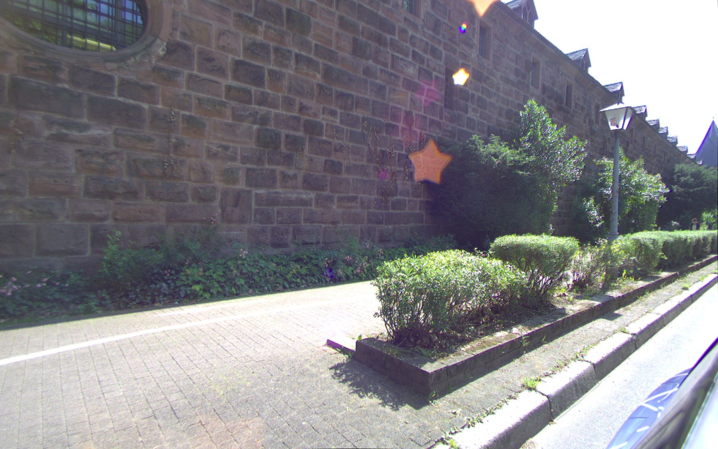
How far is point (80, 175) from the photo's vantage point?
5.70 metres

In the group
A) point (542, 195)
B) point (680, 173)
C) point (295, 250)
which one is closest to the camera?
point (295, 250)

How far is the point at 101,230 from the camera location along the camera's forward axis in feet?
19.2

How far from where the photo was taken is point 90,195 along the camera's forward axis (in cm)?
580

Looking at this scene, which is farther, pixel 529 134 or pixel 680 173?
pixel 680 173

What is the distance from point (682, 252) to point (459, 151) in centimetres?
623

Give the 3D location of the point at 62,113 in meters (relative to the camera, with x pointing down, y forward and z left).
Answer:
(-1.52, 5.52, 4.33)

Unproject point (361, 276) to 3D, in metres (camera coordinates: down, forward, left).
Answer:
(1.10, 7.53, -0.14)

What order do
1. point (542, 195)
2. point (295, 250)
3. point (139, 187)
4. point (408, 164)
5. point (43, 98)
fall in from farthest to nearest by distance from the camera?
1. point (542, 195)
2. point (408, 164)
3. point (295, 250)
4. point (139, 187)
5. point (43, 98)

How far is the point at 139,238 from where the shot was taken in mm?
6231

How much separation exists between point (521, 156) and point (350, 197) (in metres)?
5.44

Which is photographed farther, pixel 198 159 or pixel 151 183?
pixel 198 159

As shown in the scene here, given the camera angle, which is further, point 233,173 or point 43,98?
point 233,173

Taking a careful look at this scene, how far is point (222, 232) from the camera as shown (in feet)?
23.6

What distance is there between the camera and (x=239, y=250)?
24.3 feet

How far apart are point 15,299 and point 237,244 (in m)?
3.42

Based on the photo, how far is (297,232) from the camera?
8.29 m

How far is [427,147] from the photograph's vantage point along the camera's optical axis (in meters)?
11.2

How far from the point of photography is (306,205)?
27.7ft

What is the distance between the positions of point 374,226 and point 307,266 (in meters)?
3.34

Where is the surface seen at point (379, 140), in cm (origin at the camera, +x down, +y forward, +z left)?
(-206, 992, -68)

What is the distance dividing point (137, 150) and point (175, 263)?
1996 mm

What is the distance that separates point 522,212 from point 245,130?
28.8 feet
